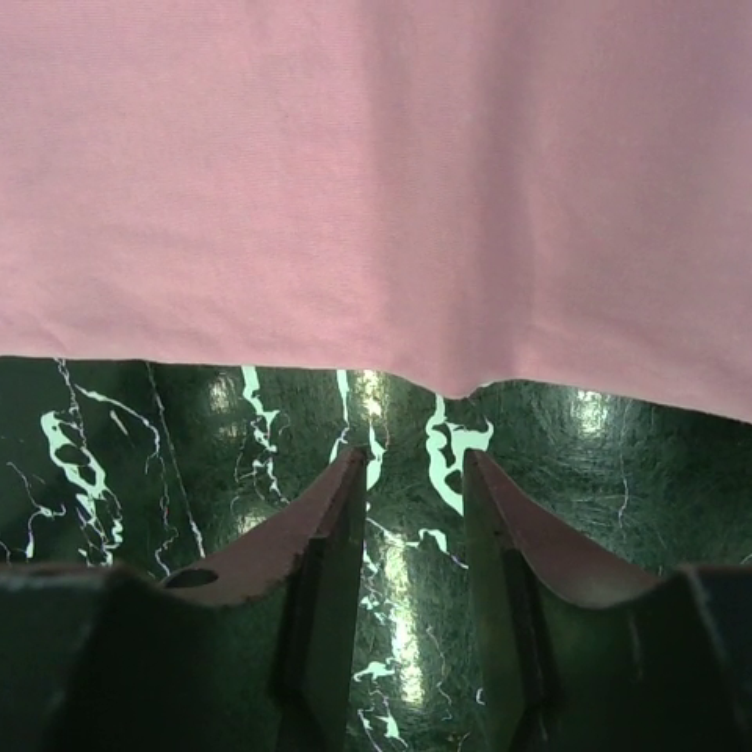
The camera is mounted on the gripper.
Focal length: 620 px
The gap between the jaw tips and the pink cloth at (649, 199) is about 92 mm.
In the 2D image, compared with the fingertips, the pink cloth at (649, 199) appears higher.
